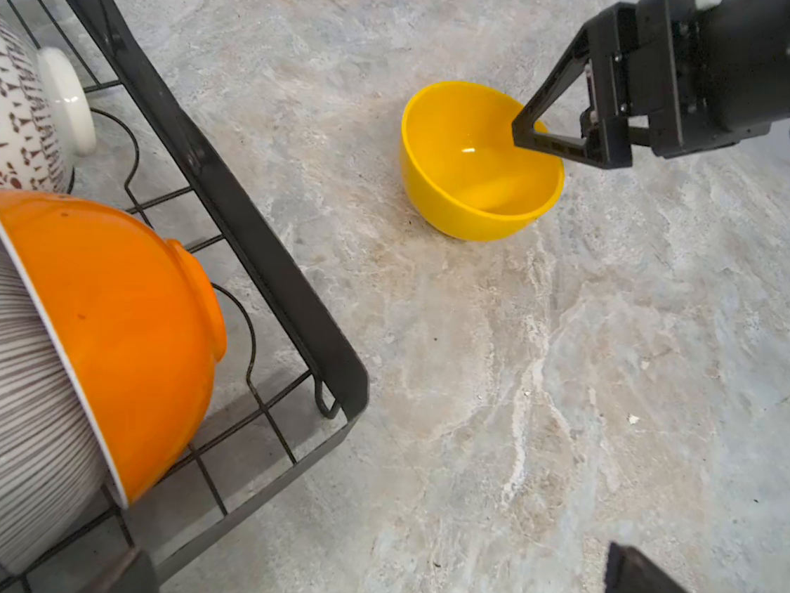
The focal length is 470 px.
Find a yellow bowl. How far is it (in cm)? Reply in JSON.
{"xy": [480, 187], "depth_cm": 34.5}
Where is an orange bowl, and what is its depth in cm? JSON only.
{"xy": [120, 289], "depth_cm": 14.4}
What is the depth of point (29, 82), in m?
0.191
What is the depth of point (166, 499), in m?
0.213
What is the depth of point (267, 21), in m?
0.376
